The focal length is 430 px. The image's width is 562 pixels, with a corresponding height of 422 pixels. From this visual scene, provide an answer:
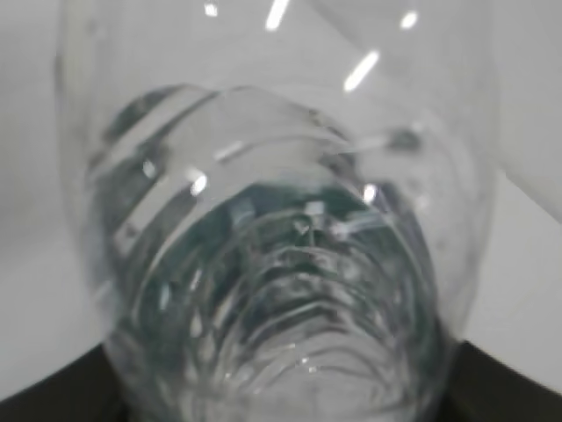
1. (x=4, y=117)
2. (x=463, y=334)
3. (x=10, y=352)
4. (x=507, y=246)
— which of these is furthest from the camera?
(x=507, y=246)

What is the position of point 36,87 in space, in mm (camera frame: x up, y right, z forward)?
(69, -158, 278)

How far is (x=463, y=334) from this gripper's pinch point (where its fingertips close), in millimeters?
264

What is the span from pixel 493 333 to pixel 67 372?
0.36 meters

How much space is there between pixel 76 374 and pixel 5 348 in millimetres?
155

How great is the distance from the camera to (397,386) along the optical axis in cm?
9.1

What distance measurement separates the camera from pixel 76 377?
0.07 m

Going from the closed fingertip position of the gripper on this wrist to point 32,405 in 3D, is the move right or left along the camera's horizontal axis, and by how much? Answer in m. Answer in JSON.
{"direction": "left", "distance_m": 0.034}

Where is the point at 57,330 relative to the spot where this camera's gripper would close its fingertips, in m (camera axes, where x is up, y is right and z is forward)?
(-0.038, -0.105, 0.084)

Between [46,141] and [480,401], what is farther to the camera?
[46,141]

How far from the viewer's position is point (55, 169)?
25.2 cm

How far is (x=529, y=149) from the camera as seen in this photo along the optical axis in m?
0.47

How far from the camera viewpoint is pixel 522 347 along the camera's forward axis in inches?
14.14

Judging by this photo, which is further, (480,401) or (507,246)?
(507,246)

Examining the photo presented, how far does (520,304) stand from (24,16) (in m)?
0.46

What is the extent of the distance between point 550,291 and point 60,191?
43.8cm

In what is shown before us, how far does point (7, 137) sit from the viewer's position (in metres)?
0.25

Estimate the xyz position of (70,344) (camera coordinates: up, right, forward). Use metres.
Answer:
(-0.070, -0.100, 0.205)

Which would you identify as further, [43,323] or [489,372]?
[43,323]

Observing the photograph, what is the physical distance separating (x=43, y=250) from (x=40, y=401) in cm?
18.3

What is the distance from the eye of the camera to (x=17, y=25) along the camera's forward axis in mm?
299

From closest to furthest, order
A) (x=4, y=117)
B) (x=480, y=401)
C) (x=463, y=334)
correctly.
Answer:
(x=480, y=401)
(x=4, y=117)
(x=463, y=334)

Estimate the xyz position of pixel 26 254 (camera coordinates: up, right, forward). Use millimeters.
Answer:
(-30, -128, 218)

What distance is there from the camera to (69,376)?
70mm

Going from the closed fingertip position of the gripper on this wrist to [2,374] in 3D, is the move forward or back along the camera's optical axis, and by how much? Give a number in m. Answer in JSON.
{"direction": "forward", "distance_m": 0.064}

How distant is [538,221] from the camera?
1.612ft

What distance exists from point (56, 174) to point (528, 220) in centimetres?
46.4
